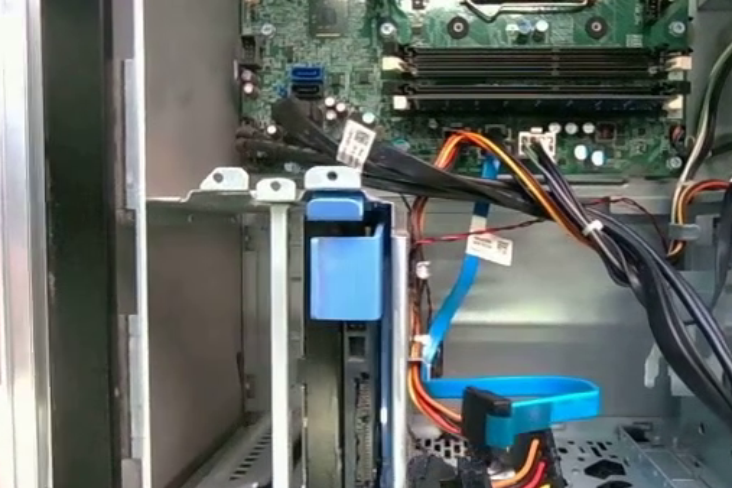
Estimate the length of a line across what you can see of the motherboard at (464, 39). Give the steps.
True span ≈ 24.0 cm
Opposite edges: (241, 39), (687, 39)
Span in pixels = 687 − 241 = 446 px
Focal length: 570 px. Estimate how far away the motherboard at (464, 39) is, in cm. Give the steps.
Depth = focal length × true span / span in pixels = 570 × 24.0 / 446 = 30.7 cm
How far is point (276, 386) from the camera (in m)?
0.18
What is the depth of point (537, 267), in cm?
33.4
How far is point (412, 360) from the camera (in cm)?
25.0
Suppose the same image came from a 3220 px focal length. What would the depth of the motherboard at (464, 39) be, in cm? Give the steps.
Depth = focal length × true span / span in pixels = 3220 × 24.0 / 446 = 173.3 cm
